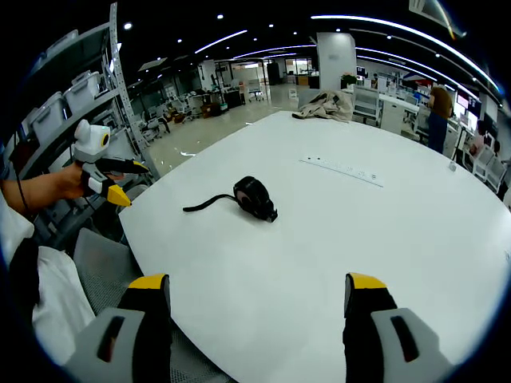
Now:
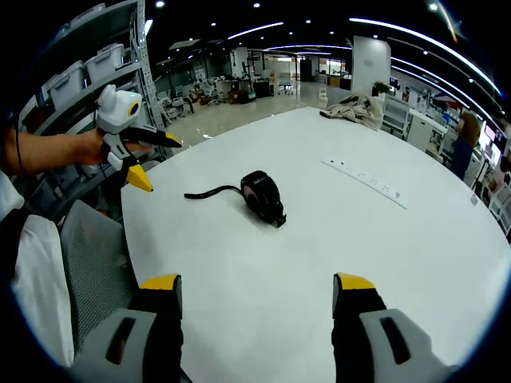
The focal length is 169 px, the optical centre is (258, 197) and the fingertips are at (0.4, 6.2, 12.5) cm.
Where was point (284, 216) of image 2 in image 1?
[275, 211]
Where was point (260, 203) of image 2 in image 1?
[253, 203]
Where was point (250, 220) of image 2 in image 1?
[247, 221]
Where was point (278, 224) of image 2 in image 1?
[272, 219]
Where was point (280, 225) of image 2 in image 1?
[273, 220]
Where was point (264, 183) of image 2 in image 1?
[254, 185]
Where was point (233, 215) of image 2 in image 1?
[231, 220]
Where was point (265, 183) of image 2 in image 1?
[255, 186]
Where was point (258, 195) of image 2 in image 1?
[250, 196]
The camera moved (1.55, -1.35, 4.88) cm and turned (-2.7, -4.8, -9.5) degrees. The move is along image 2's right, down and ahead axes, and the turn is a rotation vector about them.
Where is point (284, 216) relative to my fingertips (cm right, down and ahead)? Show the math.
Same point in image 1: (275, 211)
Lens distortion: small
Corrected for the turn = (275, 211) rotated by (2.7, 4.8, 9.5) degrees = (287, 207)
Disparity in y = 207 − 216 = -9 px, too small to triangulate
Depth ≈ 32.5 cm
Right of the camera = (x − centre x) × depth ÷ focal length = (284 − 258) × 32.5 ÷ 169 = 5.0 cm
Down from the camera = (y − centre y) × depth ÷ focal length = (216 − 197) × 32.5 ÷ 169 = 3.7 cm
From the fingertips = (right, down, depth) − fingertips = (5.0, 3.7, 32.5) − (0.4, 6.2, 12.5) = (4.6, -2.5, 20.0) cm
Between the fingers? no
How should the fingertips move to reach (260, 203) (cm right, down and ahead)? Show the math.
Same point in image 1: (253, 203)
Lens distortion: small
Corrected for the turn = (253, 203) rotated by (2.7, 4.8, 9.5) degrees = (267, 195)
Disparity in y = 195 − 203 = -8 px, too small to triangulate
Depth ≈ 31.0 cm
Right of the camera = (x − centre x) × depth ÷ focal length = (260 − 258) × 31.0 ÷ 169 = 0.4 cm
Down from the camera = (y − centre y) × depth ÷ focal length = (203 − 197) × 31.0 ÷ 169 = 1.1 cm
From the fingertips = (right, down, depth) − fingertips = (0.4, 1.1, 31.0) − (0.4, 6.2, 12.5) = (0.0, -5.1, 18.5) cm
Between the fingers? no
